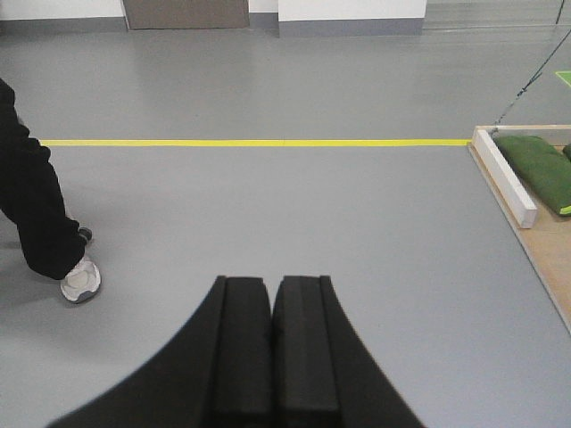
<question>From the camera's point of view, is pixel (239, 42) or pixel (269, 102) farther away?</question>
<answer>Pixel (239, 42).</answer>
<question>Distance of pixel (116, 137) from the lens in feet?</question>
<answer>6.7 feet.</answer>
<question>So how far away from us is pixel (545, 260) in this picture in feet?</question>
<answer>4.1 feet.</answer>
<question>What's the 3D distance pixel (116, 137) to pixel (239, 42) in feet?</question>
<answer>4.4 feet.</answer>
